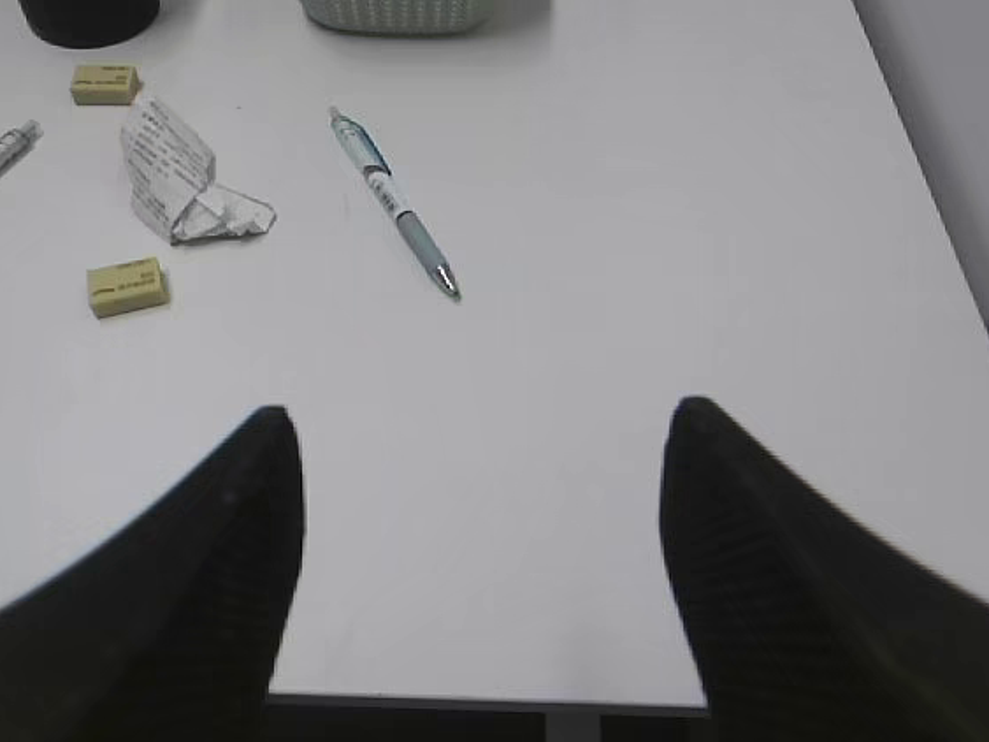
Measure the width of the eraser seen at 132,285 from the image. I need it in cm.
2.3
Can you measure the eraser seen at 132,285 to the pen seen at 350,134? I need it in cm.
14.5
